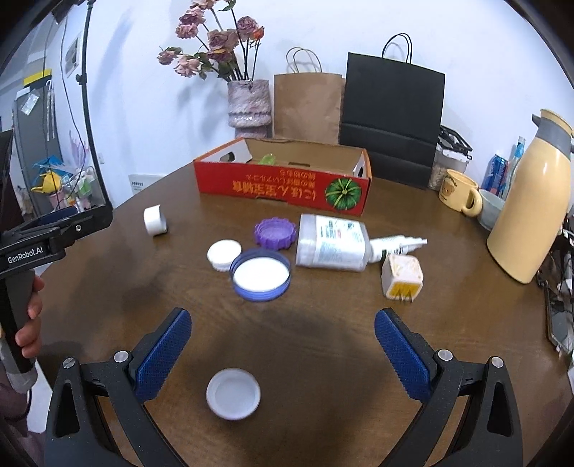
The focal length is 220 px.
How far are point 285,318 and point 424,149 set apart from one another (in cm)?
50.7

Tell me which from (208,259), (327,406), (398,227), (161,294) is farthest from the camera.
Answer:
(398,227)

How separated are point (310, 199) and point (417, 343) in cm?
30.9

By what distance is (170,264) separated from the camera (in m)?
0.257

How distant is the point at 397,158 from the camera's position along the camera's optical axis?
1.528 ft

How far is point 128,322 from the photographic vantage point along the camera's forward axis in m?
0.184

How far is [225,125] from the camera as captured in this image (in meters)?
0.683

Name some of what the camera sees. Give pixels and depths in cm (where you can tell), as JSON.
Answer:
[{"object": "beige plug adapter", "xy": [401, 276], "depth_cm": 20.2}, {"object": "purple lid", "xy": [275, 232], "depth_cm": 28.1}, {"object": "white lid", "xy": [233, 394], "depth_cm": 13.1}, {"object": "red cardboard box", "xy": [283, 188], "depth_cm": 35.9}, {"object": "yellow thermos", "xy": [530, 216]}, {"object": "yellow mug", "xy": [461, 192], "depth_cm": 37.2}]

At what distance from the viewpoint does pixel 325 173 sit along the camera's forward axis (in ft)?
1.049

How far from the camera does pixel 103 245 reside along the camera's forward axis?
0.285 metres

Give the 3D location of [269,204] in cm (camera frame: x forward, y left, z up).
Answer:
(37.7, 2.5, 6.8)

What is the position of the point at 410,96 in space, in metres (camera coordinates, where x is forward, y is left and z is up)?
(0.367, -0.294, 0.342)

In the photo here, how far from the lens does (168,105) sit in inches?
27.13

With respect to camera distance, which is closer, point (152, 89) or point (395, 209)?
point (395, 209)

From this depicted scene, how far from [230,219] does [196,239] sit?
66 mm

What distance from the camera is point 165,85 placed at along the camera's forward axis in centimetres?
63.4

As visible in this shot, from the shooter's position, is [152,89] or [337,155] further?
[152,89]

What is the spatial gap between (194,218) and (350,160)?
0.384 metres
